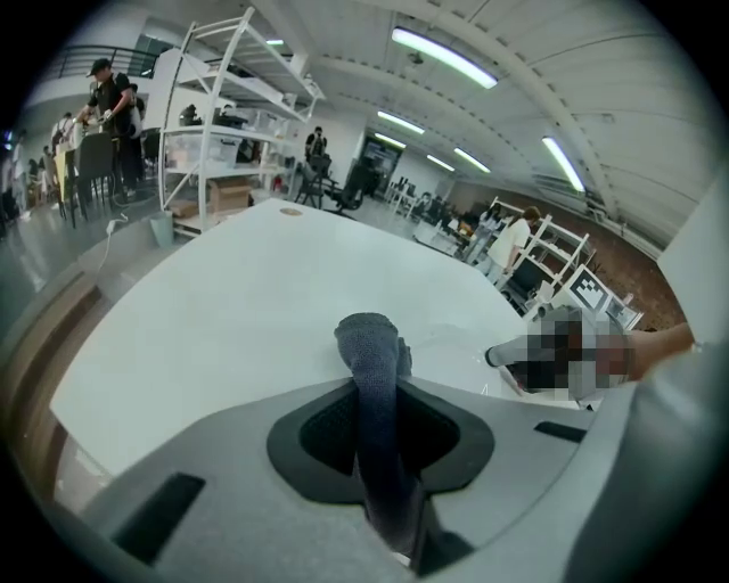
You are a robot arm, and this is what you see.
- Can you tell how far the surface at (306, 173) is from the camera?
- Looks like 2.600 m.
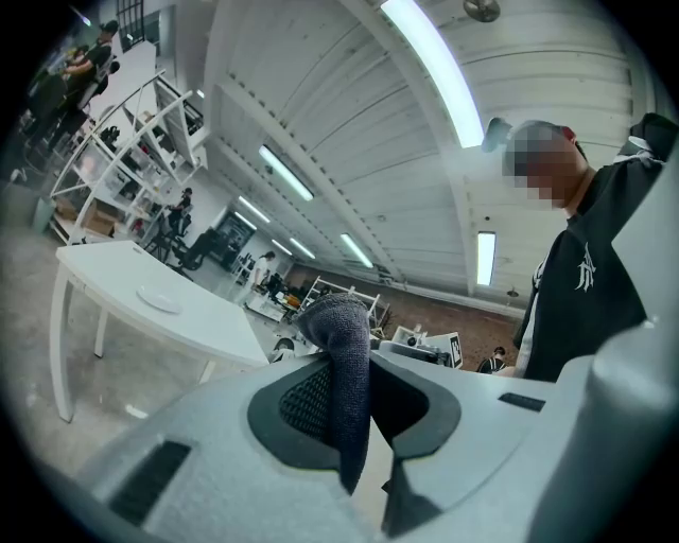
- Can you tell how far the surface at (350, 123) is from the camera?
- Looks like 1.555 m.
